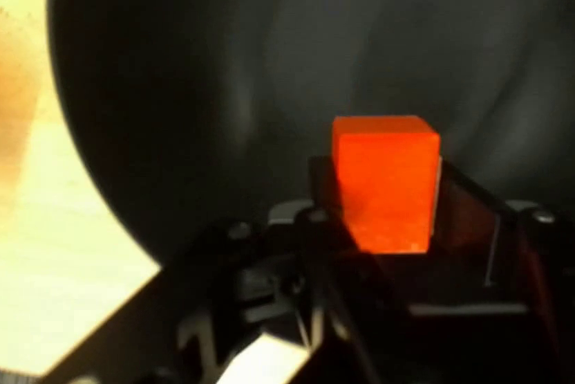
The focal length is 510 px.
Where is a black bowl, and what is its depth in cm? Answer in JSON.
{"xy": [547, 34], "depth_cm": 16.8}
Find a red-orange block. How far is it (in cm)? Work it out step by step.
Position in the image: (387, 146)
Opposite edges: (386, 116), (386, 253)
Size in pixels = 253 - 116 = 137 px
Actual size ≈ 4.1 cm
Distance = focal length × actual size / size in pixels = 510 × 4.1 / 137 = 15.3 cm
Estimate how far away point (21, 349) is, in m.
0.296
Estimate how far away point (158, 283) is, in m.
0.100
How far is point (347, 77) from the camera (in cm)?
18.6
